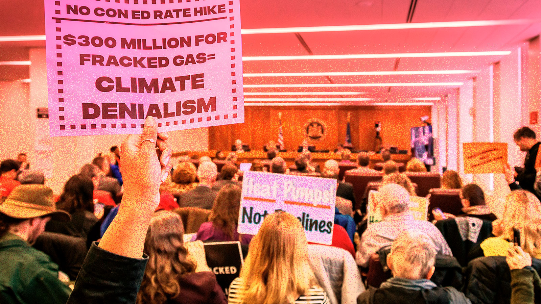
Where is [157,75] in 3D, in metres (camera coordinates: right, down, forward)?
(-0.28, -0.19, 1.09)

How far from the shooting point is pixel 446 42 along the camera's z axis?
6797 millimetres

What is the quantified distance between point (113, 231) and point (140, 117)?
1.26 feet

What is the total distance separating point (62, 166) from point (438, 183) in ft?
21.1

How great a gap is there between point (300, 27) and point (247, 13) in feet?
3.06

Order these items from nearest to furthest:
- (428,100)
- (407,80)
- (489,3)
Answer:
(489,3), (407,80), (428,100)

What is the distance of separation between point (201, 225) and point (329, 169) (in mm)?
4281

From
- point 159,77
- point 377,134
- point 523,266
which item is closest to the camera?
point 159,77

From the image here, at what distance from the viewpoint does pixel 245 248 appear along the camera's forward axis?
2955mm

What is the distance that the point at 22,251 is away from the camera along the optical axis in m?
1.91

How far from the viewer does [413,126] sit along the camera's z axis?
20.0m

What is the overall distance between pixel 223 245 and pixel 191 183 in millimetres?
2490

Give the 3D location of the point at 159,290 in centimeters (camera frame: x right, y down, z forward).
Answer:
(-50, 63, 201)

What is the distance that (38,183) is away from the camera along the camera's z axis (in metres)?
4.58

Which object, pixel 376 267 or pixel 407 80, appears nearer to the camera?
pixel 376 267

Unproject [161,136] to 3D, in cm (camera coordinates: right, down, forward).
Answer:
(-26, -4, 104)

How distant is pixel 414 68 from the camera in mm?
9336

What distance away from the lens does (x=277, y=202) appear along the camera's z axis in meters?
3.18

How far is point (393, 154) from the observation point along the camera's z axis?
54.0ft

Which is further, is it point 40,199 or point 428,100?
point 428,100

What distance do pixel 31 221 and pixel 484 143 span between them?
15.2 feet

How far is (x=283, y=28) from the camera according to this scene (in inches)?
230
